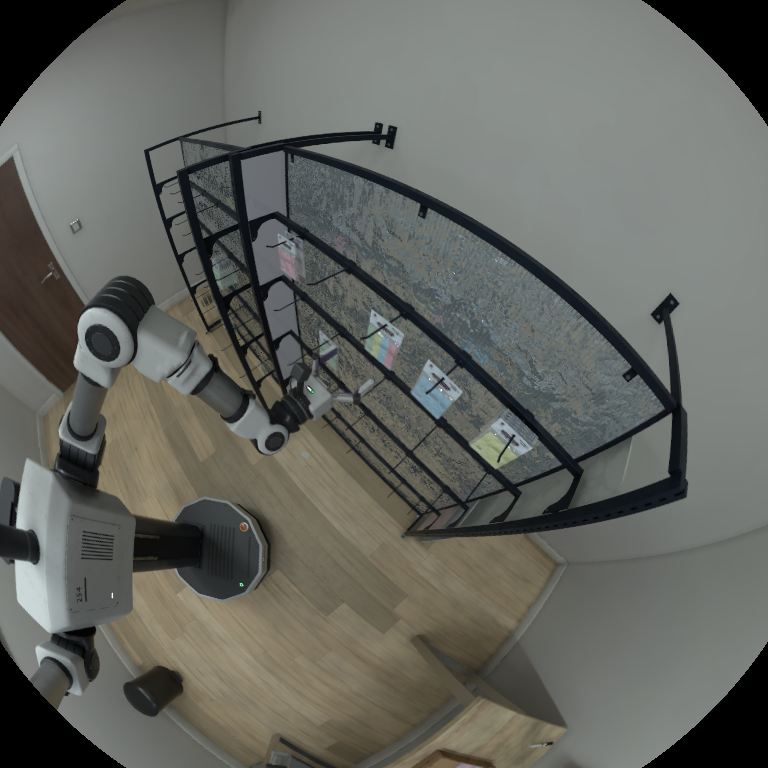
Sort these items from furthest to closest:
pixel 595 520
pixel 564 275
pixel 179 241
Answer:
pixel 179 241, pixel 564 275, pixel 595 520

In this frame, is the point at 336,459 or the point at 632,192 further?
the point at 336,459

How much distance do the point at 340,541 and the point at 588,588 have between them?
1526 millimetres

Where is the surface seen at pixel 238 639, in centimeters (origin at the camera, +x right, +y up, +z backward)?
(-83.5, -146.6, -95.8)

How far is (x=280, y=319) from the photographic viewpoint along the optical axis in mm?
2119

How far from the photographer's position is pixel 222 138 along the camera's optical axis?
1.27m

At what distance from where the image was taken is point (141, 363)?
0.25 m

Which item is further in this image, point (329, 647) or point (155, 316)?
point (329, 647)

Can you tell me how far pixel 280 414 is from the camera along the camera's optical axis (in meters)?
0.47

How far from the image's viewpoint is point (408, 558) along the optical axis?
1398 mm

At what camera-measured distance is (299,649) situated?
1.01 meters

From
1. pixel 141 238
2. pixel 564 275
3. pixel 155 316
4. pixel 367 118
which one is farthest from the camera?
pixel 141 238

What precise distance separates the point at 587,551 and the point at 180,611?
248.9cm

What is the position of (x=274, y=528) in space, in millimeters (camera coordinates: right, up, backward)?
(-628, -828, -1367)

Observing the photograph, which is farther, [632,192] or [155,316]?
[632,192]

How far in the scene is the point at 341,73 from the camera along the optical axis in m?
0.57

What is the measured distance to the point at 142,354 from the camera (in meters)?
0.25

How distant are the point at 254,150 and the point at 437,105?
541 millimetres

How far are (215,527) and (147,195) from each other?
2.27 metres

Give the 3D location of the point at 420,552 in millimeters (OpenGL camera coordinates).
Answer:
(214, -990, -1424)

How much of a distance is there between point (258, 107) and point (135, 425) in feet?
7.42

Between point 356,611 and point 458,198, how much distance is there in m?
1.95

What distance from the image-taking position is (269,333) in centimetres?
104.6
